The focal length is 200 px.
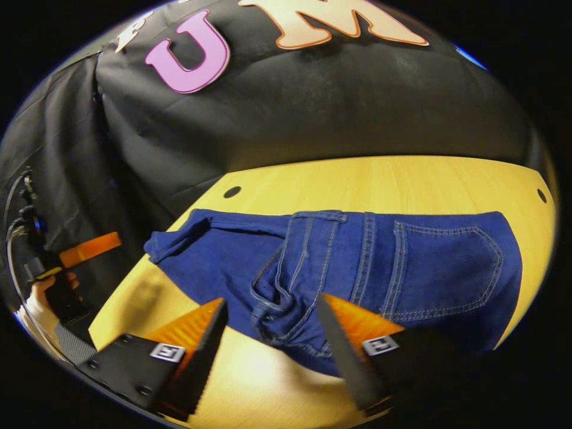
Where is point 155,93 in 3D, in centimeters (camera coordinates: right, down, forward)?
(-38.8, -43.1, 37.2)

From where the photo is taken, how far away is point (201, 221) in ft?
1.108

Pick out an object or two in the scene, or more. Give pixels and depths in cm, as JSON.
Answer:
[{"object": "yellow wooden table", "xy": [365, 178], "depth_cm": 39.7}]

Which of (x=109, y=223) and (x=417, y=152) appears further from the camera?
(x=109, y=223)

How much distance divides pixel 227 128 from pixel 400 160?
1.594ft

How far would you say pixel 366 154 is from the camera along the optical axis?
1.450ft

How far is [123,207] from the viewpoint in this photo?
568 millimetres

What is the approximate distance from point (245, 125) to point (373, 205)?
408mm

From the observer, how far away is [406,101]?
0.287 metres

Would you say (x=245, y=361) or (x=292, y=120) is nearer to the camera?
(x=245, y=361)

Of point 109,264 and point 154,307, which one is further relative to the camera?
point 109,264

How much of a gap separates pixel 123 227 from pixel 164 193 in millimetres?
242

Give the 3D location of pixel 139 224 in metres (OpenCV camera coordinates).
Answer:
(-0.628, 0.044, 0.650)

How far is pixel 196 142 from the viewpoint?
53.7 centimetres

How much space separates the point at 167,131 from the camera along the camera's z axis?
498mm

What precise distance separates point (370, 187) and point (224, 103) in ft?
1.481

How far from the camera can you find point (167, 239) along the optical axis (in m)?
0.322

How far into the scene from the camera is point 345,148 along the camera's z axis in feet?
1.479
